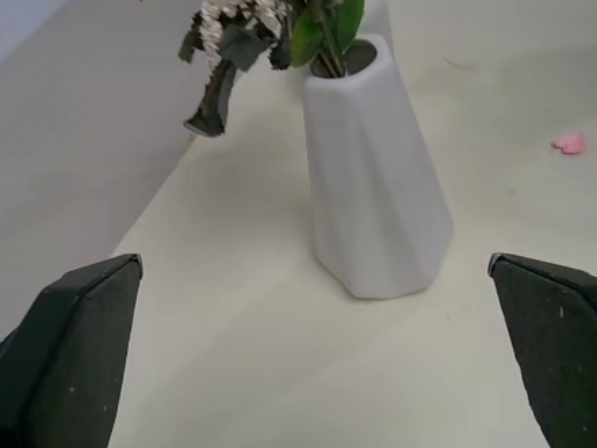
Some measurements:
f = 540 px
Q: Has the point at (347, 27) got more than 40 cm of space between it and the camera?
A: no
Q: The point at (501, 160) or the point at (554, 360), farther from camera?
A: the point at (501, 160)
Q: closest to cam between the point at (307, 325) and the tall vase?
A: the tall vase
